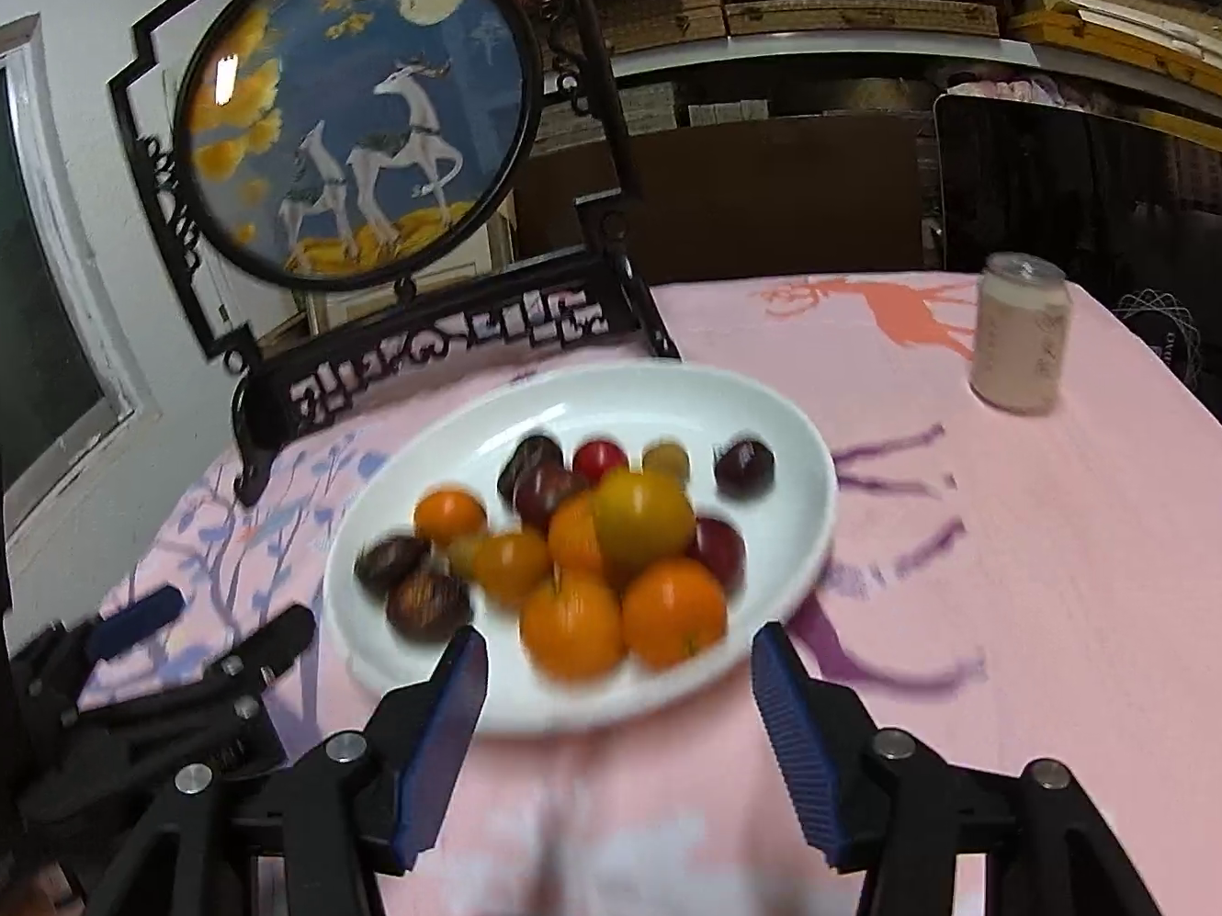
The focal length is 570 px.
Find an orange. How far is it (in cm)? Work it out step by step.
Pixel: (674, 607)
Edge pixels: (625, 639), (718, 583)
Span in pixels = sqrt((718 - 625)^2 + (639 - 583)^2) = 109 px
Real span: about 3.9 cm
Depth = focal length * real span / span in pixels = 570 * 3.9 / 109 = 20.4 cm
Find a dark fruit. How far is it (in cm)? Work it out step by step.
Pixel: (746, 467)
Edge pixels: (744, 437), (744, 498)
Span in pixels = 498 - 437 = 61 px
Real span: about 3.0 cm
Depth = focal length * real span / span in pixels = 570 * 3.0 / 61 = 28.0 cm
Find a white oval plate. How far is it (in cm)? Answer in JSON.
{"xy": [649, 400], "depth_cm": 35.1}
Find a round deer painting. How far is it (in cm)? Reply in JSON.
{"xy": [357, 101], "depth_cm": 31.8}
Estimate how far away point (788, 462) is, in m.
0.272
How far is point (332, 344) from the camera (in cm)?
42.7
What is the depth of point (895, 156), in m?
0.820
